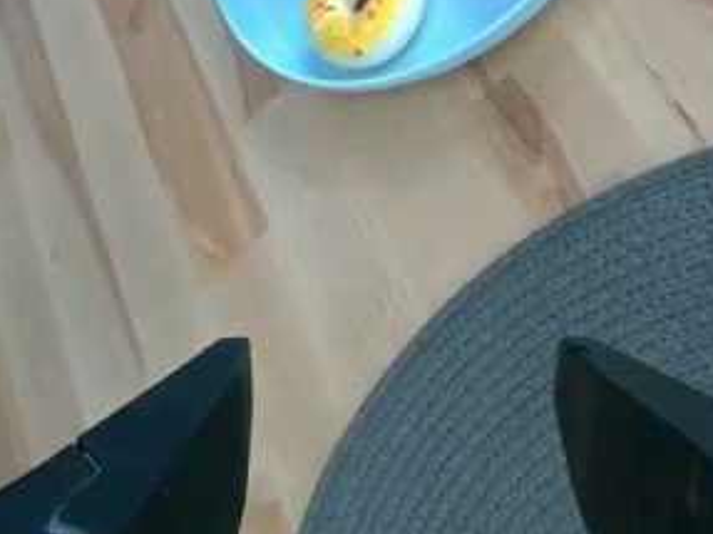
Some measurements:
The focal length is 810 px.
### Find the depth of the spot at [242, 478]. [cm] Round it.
I'd estimate 10 cm.

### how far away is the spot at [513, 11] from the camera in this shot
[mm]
The spot at [513, 11] sits about 251 mm away.

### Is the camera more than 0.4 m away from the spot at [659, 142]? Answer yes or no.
no

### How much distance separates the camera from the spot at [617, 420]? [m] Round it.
The depth is 0.09 m.

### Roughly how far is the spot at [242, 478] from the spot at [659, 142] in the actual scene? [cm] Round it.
About 18 cm.

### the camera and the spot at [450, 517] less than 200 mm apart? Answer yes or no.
no

